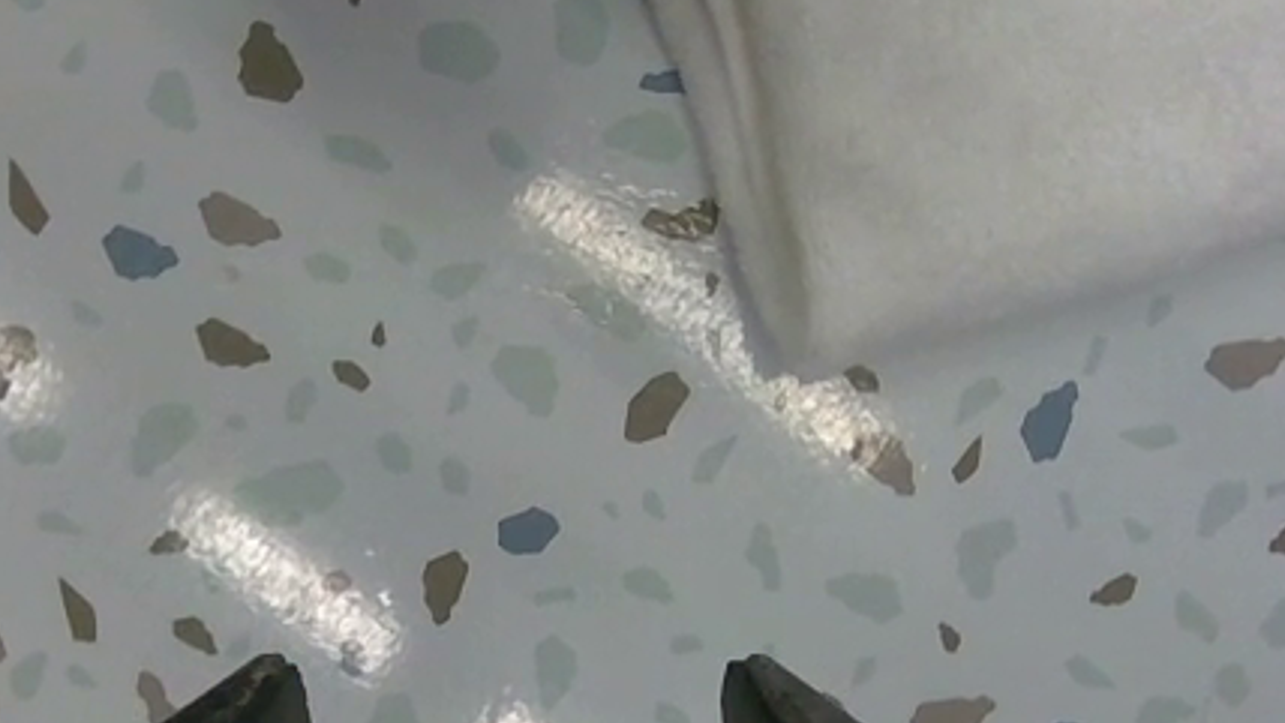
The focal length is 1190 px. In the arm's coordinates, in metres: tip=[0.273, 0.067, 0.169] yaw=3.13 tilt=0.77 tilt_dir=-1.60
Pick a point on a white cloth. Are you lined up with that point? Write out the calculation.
White cloth: pixel (1016, 55)
Where the gripper would land if lowered vertically: (507, 541)
Offset right in the picture ~ 0.113 m
Offset up in the picture ~ 0.113 m
Picture right, in the arm's axes = (cos(yaw), sin(yaw)) = (cos(3.13), sin(3.13)) = (-1.000, 0.012)
Picture up, in the arm's axes = (-sin(yaw), cos(yaw)) = (-0.012, -1.000)
Move = offset right * picture right + offset up * picture up = 0.113 * (-1.000, 0.012) + 0.113 * (-0.012, -1.000) = (-0.114, -0.112) m
New position = tip + move = (0.273, 0.067) + (-0.114, -0.112) = (0.159, -0.045) m
Length of the move = sqrt((-0.114)**2 + (-0.112)**2) = 0.160 m
Lined up (within 0.02 m)? 0.160 >= 0.02, so no
